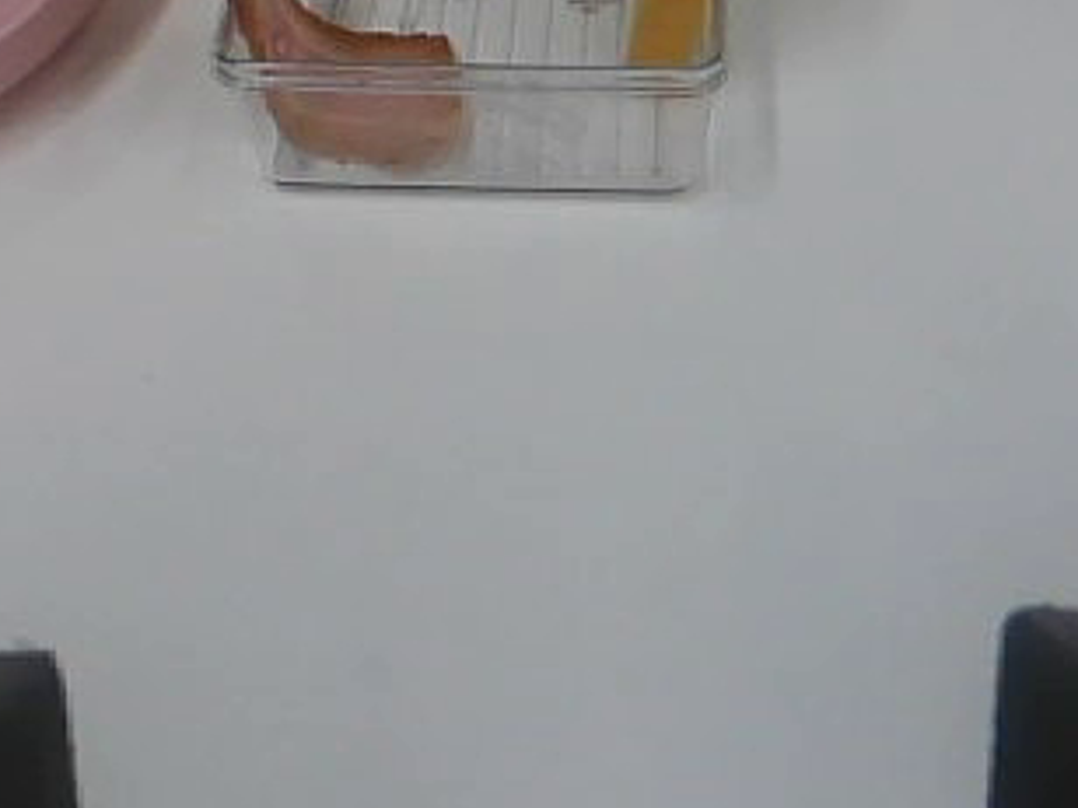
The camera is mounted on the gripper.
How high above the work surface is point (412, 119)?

2.6 centimeters

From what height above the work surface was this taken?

34.7 centimeters

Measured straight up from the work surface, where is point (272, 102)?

3.2 centimeters

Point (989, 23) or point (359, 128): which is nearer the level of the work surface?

point (989, 23)

